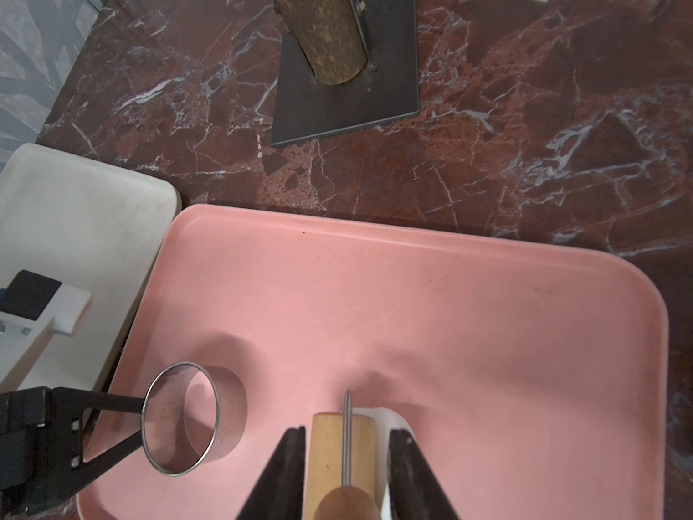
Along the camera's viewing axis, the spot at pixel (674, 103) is 8.0 inches out.
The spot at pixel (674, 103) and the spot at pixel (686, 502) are 8.5 inches apart.
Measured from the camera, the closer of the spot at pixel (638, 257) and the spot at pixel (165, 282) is the spot at pixel (638, 257).
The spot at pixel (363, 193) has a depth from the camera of 10.2 inches.
